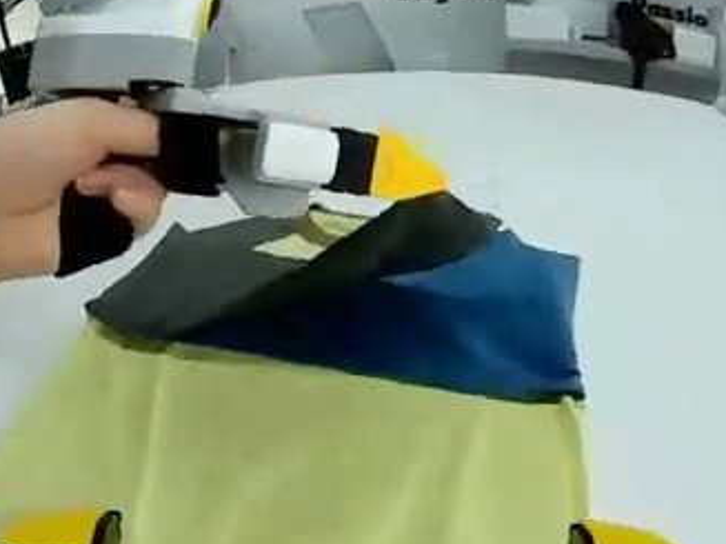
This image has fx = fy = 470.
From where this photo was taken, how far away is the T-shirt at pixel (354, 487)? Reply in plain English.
The camera sees the T-shirt at pixel (354, 487) at a depth of 204 millimeters.
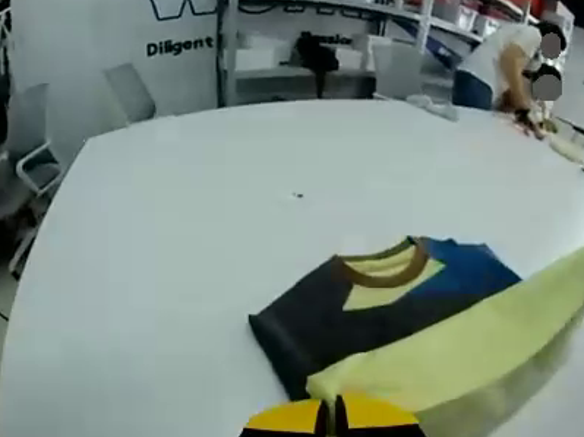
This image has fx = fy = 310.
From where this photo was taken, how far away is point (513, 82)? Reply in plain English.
The camera sees point (513, 82) at a depth of 1203 millimeters.
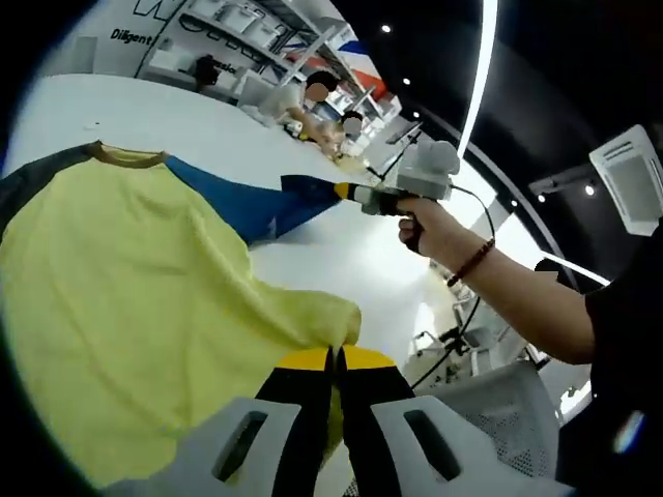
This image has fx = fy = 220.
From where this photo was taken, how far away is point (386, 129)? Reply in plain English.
The camera sees point (386, 129) at a depth of 4984 millimeters.
